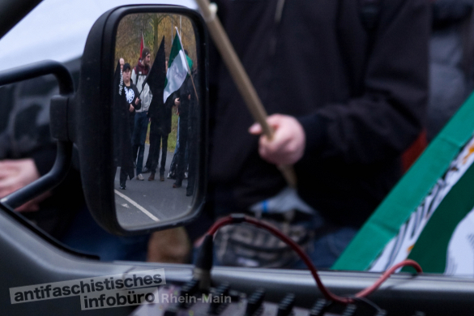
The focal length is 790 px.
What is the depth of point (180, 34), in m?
1.345
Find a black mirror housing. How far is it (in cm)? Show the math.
Pixel: (100, 118)
Edges: (117, 233), (128, 6)
Span in the image = √((128 - 117)² + (233 - 6)²) = 227 px
Actual span ≈ 35.8 cm
Distance = focal length · actual span / span in the image = 790 · 35.8 / 227 = 124.6 cm
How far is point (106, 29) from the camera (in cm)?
123.7
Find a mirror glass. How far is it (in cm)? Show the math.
Pixel: (155, 118)
Edges: (153, 224), (158, 13)
Span in the image = √((158 - 153)² + (224 - 13)²) = 211 px
Actual span ≈ 35.1 cm
Distance = focal length · actual span / span in the image = 790 · 35.1 / 211 = 131.4 cm
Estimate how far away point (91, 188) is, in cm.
125.6
